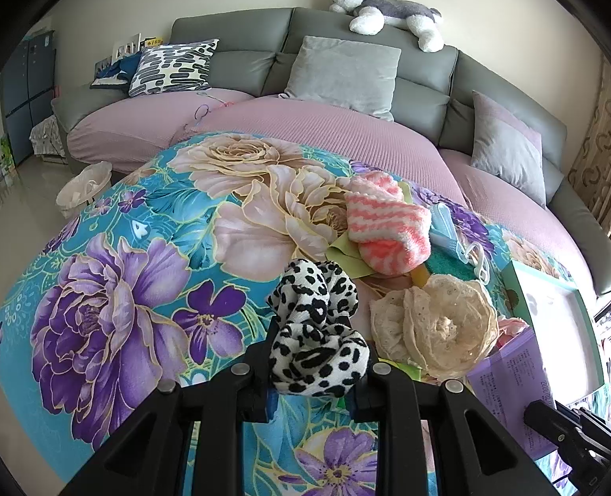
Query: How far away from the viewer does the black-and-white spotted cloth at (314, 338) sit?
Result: 86 millimetres
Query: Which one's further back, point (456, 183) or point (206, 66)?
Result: point (206, 66)
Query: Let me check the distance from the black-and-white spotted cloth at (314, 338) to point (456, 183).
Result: 627 millimetres
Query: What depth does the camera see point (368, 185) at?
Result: 284 millimetres
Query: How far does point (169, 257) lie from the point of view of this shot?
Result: 213 millimetres
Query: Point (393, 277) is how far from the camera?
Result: 243 millimetres
